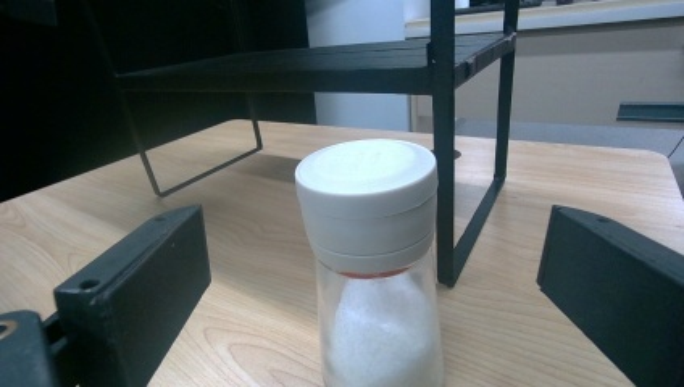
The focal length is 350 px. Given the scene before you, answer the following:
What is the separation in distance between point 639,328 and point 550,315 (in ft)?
0.63

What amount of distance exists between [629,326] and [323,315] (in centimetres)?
11.6

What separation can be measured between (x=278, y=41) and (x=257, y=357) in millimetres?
1584

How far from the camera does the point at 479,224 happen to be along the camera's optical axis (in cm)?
33.8

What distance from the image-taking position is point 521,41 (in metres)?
1.30

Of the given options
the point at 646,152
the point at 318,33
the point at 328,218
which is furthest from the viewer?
the point at 318,33

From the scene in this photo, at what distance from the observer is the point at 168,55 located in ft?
4.73

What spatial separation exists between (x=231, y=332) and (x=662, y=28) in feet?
4.89

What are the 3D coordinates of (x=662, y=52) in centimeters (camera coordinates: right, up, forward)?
(101.9, 44.8, 111.0)

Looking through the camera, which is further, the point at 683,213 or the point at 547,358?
the point at 683,213

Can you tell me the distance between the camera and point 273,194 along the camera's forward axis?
45.3 cm

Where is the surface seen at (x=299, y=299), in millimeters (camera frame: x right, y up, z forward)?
(-33, -84, 278)

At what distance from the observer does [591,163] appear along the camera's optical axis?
43.7cm

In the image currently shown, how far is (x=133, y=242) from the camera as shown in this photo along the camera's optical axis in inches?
2.75

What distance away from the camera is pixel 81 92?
1230mm

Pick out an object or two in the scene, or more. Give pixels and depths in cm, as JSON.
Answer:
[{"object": "white-capped jar", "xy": [371, 258], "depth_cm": 13.2}]

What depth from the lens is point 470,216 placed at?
14.25 inches
